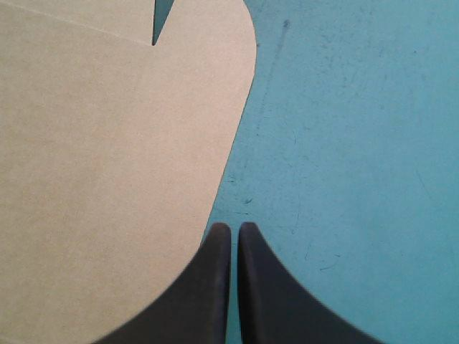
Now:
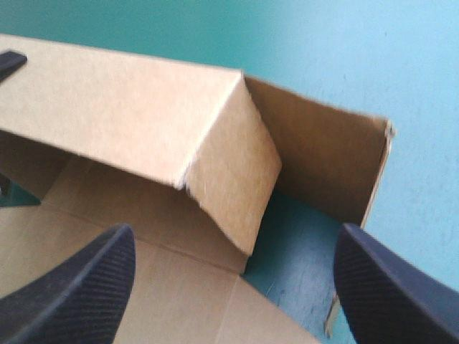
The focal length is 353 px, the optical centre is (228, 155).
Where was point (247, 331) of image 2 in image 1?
[149, 164]
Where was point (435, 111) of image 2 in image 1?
out of view
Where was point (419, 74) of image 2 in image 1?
out of view
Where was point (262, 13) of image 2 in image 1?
out of view
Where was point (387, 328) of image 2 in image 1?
on the gripper
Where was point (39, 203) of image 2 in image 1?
out of view
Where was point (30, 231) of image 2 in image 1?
out of view
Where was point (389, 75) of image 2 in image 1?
out of view
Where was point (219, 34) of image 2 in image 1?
out of view
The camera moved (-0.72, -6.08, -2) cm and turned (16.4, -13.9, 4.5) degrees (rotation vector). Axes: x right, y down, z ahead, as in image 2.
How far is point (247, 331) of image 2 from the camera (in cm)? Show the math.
Match in image 1: (149, 164)
Lens distortion: small
Corrected for the turn = (149, 164) rotated by (-16.4, 13.9, -4.5) degrees = (240, 271)
Parallax in y = 271 - 331 = -60 px
Pixels from centre = 271 - 155 = 116 px
Depth = (focal length * move down - pixels from centre * move ahead) / parallax = (353 * (-6.08) - 116 * (-2)) / (-60) = (-2146.24 - (-232)) / (-60) = -1914.24 / (-60) = 31.9 cm
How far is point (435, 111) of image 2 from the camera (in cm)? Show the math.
Match in image 1: out of view, so can't triangulate
Depth by eye ~ 40.4 cm
